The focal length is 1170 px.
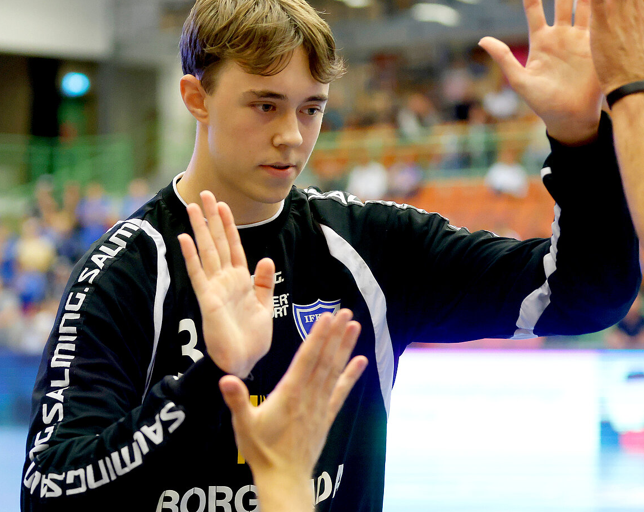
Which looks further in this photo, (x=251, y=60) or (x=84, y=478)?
(x=251, y=60)

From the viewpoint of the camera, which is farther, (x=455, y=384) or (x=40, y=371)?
(x=455, y=384)

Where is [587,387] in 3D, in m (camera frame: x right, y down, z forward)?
(2.35, 1.17, 10.40)

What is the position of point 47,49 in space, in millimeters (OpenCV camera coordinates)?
(-6447, -4859, 27379)

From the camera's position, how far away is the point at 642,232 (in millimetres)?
1863

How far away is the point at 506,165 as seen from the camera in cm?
1772

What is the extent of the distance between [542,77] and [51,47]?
2645 centimetres

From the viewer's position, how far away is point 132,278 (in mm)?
2283

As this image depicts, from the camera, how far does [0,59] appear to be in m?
28.1

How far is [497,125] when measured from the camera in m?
20.0

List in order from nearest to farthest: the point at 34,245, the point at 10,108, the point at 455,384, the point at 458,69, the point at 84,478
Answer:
1. the point at 84,478
2. the point at 455,384
3. the point at 34,245
4. the point at 458,69
5. the point at 10,108

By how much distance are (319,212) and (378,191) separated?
53.1 ft

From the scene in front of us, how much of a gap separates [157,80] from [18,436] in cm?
1626

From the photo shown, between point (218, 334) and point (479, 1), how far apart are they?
907 inches

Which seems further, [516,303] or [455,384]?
[455,384]

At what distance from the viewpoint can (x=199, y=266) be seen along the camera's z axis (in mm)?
1930

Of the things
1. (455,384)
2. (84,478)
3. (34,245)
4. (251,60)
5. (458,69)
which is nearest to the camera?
(84,478)

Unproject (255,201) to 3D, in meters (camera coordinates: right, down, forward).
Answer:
(-0.14, -0.11, 2.39)

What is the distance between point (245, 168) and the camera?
7.60ft

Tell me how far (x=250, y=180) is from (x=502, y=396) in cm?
893

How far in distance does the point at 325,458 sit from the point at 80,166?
22.5 meters

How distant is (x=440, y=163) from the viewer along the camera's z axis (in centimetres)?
1884

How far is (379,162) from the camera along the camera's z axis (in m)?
19.9
